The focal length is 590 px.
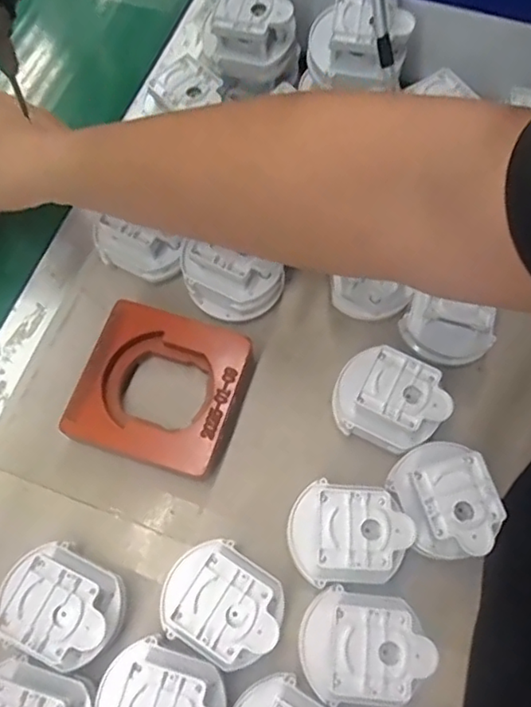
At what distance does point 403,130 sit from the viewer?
0.887 ft

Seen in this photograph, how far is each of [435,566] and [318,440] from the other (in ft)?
0.359

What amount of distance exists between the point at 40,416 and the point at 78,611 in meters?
0.140

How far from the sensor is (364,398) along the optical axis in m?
0.369

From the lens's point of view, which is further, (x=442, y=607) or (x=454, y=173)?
(x=442, y=607)

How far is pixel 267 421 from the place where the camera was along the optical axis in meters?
0.417

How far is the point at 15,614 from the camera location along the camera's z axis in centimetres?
31.7

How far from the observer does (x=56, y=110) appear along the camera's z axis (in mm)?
576

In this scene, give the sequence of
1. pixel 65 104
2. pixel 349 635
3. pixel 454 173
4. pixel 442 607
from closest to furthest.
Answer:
pixel 454 173, pixel 349 635, pixel 442 607, pixel 65 104

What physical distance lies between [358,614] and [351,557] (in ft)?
0.097

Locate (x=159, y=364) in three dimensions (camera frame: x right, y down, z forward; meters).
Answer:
(-0.074, 0.008, 0.418)

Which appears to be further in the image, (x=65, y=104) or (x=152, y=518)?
(x=65, y=104)

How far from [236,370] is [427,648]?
19.8cm

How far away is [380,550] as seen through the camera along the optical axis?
1.093ft

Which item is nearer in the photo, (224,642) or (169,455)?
(224,642)

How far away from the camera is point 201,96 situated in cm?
45.2

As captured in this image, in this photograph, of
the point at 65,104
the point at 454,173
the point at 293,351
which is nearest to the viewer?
the point at 454,173

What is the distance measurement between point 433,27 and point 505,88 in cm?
7.1

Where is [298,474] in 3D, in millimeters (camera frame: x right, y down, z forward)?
(22, 82, 399)

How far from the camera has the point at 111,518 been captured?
15.06 inches

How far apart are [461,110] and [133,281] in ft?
0.852

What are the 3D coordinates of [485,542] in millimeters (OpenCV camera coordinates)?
(125, 108, 334)

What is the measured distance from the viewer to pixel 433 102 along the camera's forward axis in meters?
0.276
